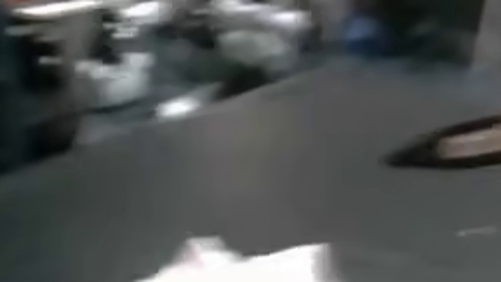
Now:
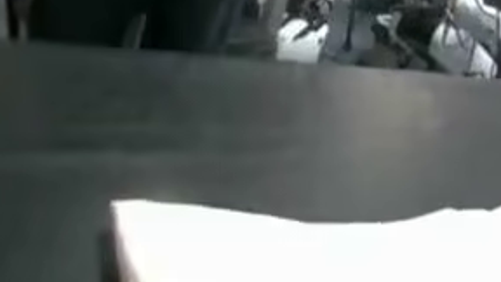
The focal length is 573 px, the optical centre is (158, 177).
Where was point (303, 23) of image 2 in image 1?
[106, 66]
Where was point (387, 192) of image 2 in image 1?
[121, 268]
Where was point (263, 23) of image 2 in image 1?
[67, 83]
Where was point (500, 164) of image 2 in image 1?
[224, 193]
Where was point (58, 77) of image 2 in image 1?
out of view
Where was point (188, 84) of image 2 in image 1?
out of view
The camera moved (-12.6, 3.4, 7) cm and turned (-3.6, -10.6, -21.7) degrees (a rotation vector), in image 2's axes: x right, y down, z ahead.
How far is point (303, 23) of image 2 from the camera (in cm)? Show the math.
Same point in image 1: (106, 66)
Lens distortion: small
Corrected for the turn = (106, 66) rotated by (3.6, 10.6, 21.7) degrees = (263, 36)
Parallax in x = 263 - 303 = -40 px
Pixels from centre = 263 - 158 = 105 px
Depth = (focal length · move right - pixels from centre · move ahead) / parallax = (573 · (-12.6) - 105 · 7) / (-40) = (-7219.8 - 735) / (-40) = -7954.8 / (-40) = 198.9 cm
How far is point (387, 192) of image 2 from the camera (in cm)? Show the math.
Same point in image 1: (121, 268)
Lens distortion: small
Corrected for the turn = (121, 268) rotated by (3.6, 10.6, 21.7) degrees = (201, 232)
Parallax in x = 201 - 387 = -186 px
Pixels from centre = 201 - 158 = 43 px
Depth = (focal length · move right - pixels from centre · move ahead) / parallax = (573 · (-12.6) - 43 · 7) / (-186) = (-7219.8 - 301) / (-186) = -7520.8 / (-186) = 40.4 cm
